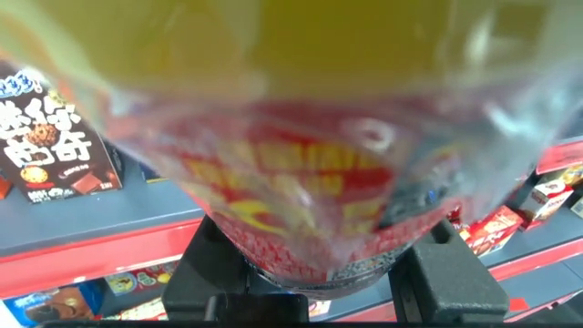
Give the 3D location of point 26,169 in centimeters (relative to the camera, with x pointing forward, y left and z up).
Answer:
(28.2, 25.1, -0.5)

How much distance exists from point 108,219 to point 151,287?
38.8cm

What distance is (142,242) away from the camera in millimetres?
299

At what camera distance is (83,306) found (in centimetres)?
55.4

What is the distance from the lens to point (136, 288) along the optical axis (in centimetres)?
60.8

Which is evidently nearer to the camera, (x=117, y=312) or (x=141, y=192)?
(x=141, y=192)

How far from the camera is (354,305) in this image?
65.1 centimetres

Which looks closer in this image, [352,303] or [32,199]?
[32,199]

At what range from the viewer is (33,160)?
0.918 ft

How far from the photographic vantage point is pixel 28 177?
287 millimetres

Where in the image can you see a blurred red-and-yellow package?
[310,182]

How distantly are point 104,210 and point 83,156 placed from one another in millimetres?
58

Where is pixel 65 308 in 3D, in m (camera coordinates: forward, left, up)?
(0.550, 0.419, -0.265)

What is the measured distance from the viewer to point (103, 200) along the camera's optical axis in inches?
12.52

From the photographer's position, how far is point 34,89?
0.246 metres

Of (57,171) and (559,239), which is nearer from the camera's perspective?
(57,171)

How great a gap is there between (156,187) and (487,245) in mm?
761

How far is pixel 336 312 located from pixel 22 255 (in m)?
0.547
